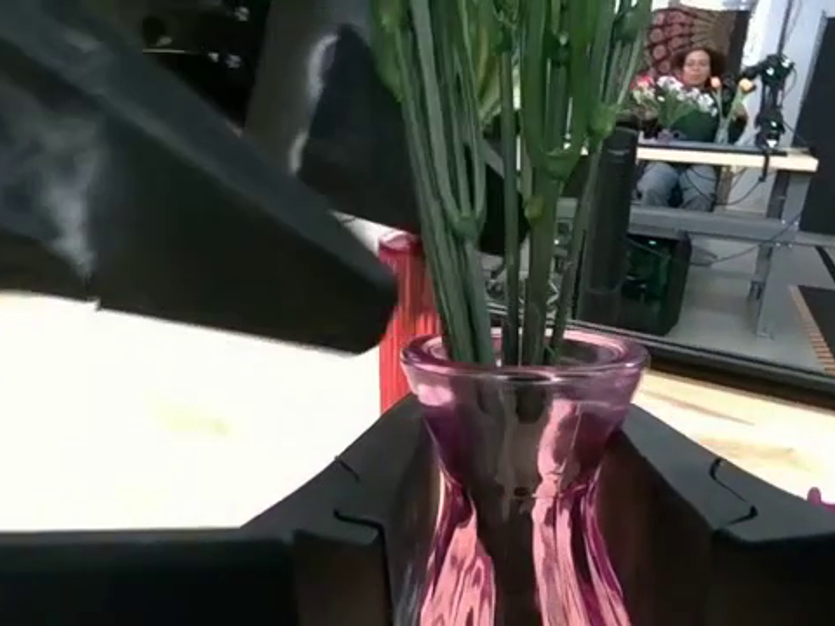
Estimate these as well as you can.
(1) I'd like the distance from the camera to the pink vase at (524, 423). No need to be exact.
Solution: approximately 8cm
